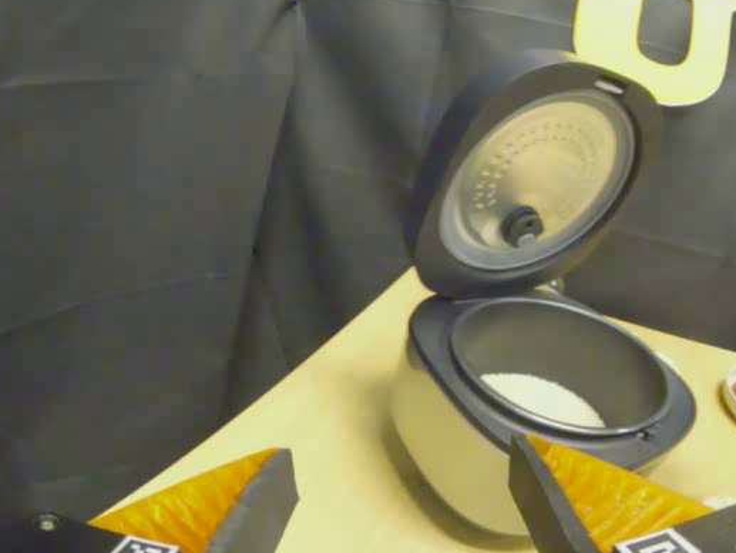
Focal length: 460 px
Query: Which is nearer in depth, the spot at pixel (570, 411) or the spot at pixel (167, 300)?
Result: spot at pixel (570, 411)
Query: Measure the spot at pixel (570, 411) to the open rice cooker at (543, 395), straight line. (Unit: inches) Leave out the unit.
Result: 1.5
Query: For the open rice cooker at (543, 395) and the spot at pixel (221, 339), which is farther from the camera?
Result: spot at pixel (221, 339)
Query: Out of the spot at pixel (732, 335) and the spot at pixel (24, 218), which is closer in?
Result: spot at pixel (24, 218)
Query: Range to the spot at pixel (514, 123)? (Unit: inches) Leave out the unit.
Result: 12.2
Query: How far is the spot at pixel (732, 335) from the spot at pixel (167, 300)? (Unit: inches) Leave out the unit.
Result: 45.1
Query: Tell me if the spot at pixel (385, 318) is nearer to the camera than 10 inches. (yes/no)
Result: no
